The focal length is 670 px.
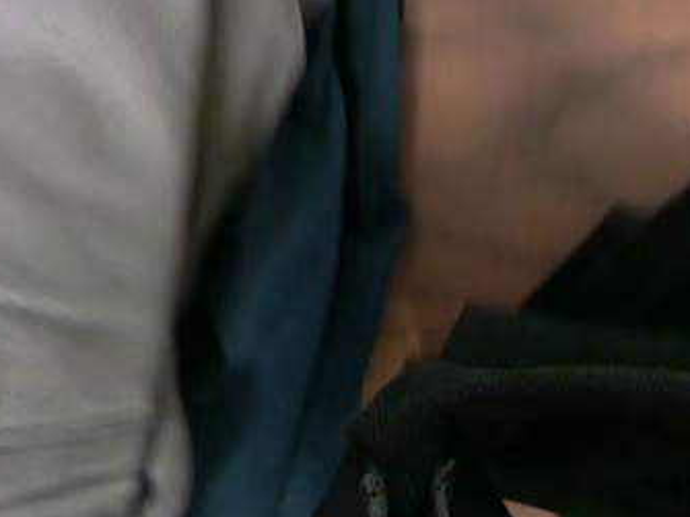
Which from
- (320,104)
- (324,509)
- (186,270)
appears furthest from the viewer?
(320,104)

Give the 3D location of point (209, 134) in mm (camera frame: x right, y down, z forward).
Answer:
(-23, -21, 116)

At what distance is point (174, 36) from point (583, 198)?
122 mm

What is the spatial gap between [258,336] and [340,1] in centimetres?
8.1

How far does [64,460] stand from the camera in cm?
9.9

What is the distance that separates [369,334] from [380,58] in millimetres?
69

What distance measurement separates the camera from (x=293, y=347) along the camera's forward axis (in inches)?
5.83

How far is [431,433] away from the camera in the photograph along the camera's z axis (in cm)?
9.4

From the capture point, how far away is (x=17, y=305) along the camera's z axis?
0.096m

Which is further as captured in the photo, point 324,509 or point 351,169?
point 351,169

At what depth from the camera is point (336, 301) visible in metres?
0.161

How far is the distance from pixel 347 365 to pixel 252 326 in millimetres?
27

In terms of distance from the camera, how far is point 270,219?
0.148 m

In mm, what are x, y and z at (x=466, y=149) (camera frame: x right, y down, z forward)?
(36, -32, 191)

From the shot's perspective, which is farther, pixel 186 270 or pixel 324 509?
pixel 186 270

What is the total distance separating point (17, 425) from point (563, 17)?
175 millimetres

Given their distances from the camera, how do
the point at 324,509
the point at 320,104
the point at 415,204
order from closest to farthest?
1. the point at 324,509
2. the point at 320,104
3. the point at 415,204

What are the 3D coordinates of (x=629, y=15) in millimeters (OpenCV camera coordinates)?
(85, -73, 190)

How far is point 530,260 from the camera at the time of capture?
18.1cm

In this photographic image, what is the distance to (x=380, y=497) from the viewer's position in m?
0.075

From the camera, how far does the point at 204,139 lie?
11.4cm

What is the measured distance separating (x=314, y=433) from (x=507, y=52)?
12.3 cm

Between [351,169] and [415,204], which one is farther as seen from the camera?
[415,204]
